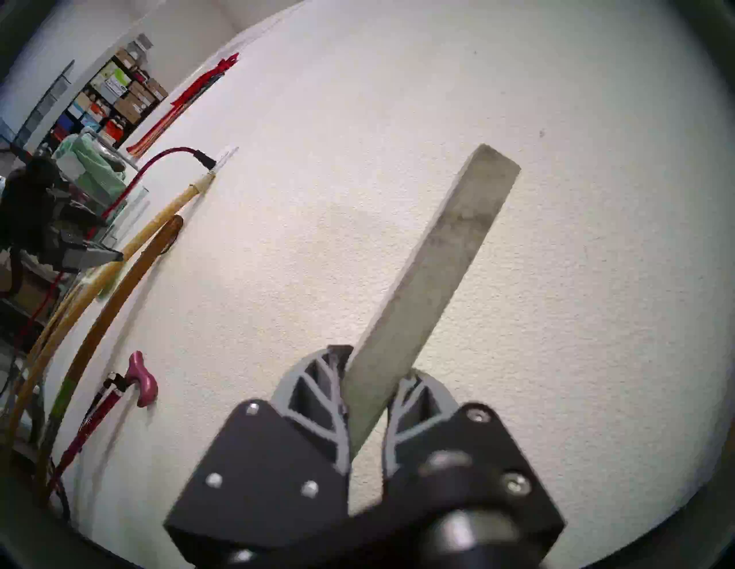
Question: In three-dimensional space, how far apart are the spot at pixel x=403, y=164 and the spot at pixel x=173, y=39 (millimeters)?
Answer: My estimate is 3756 millimeters.

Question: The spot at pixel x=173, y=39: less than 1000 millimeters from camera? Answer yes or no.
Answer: no

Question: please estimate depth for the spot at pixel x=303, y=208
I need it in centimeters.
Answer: The spot at pixel x=303, y=208 sits about 44.5 centimeters away.

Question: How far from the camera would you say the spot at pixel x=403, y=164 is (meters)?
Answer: Depth: 0.396 meters.

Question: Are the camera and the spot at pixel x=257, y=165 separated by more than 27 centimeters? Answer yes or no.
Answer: yes

